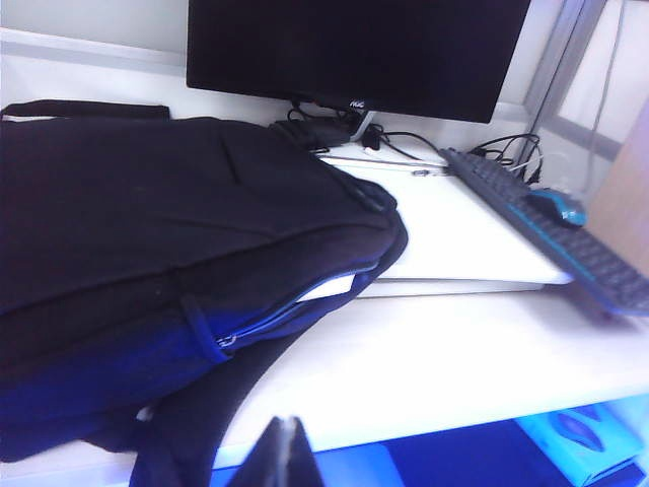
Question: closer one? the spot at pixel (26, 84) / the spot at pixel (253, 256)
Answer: the spot at pixel (253, 256)

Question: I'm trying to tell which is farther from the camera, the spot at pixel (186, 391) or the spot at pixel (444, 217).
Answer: the spot at pixel (444, 217)

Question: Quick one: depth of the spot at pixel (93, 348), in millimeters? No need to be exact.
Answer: about 299mm

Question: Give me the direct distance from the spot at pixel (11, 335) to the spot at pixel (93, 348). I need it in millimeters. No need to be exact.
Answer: about 51mm

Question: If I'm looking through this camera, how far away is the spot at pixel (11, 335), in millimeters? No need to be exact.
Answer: about 294mm

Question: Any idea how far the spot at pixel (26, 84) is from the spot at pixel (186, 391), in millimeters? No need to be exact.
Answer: about 585mm

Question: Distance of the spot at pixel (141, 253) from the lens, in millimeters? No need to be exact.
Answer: about 343mm

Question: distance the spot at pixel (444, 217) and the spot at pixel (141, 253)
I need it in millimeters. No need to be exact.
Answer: about 442mm

